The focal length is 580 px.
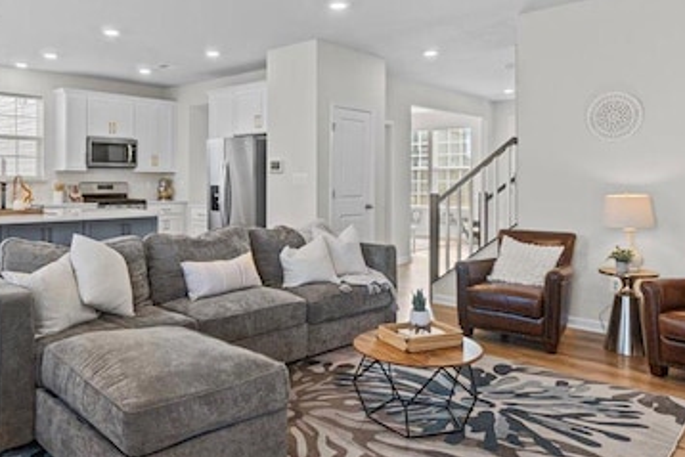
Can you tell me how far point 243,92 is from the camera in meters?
7.10

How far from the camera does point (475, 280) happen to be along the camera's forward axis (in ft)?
15.5

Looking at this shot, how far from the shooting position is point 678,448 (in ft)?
9.44

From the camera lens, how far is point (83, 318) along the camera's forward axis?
283 cm

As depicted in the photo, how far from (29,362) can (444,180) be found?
29.9 feet

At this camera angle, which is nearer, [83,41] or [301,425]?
[301,425]

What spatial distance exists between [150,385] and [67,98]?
653 centimetres

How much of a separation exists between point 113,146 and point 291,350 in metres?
5.38

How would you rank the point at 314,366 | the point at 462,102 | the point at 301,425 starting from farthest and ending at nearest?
the point at 462,102 → the point at 314,366 → the point at 301,425

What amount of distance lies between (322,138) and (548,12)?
7.74 feet

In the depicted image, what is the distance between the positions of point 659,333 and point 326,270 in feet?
7.01

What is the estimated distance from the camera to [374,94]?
22.5 feet

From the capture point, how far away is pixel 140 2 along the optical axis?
471 centimetres

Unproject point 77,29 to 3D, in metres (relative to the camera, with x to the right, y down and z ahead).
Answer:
(-2.62, -1.97, 5.43)

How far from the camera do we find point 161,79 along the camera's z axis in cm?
822

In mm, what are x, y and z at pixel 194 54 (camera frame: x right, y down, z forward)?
(-1761, -2053, 6641)

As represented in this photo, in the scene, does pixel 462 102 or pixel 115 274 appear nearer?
pixel 115 274

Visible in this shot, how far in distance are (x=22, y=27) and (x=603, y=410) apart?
572cm

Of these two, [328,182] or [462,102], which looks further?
[462,102]

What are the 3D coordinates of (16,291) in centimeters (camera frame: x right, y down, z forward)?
(-145, 28, 243)

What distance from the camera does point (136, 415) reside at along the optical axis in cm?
189

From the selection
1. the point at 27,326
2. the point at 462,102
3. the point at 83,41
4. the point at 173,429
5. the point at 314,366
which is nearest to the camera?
the point at 173,429

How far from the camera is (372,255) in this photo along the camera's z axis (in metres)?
4.78
